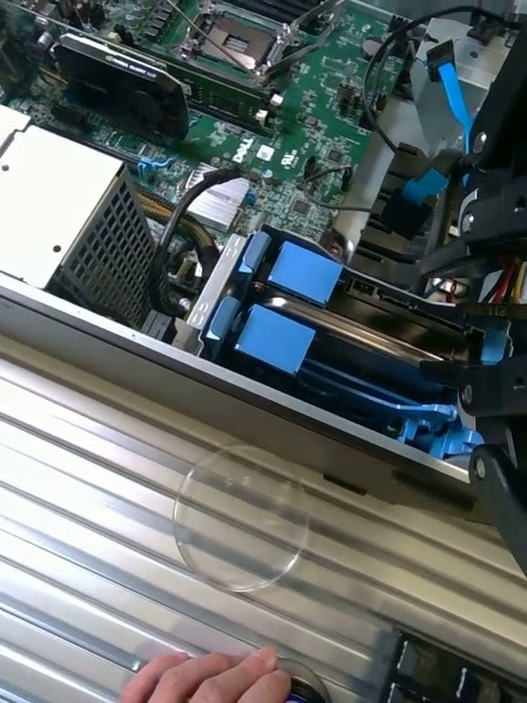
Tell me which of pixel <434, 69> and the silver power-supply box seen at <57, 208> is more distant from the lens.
Pixel <434, 69>.
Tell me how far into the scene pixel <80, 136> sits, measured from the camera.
35 cm.
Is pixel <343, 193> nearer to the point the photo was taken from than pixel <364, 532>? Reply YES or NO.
NO.
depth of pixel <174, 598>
29 cm.
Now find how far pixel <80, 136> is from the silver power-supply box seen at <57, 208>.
23 cm.
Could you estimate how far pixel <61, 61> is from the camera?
31 cm.
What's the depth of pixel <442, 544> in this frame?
31 cm.
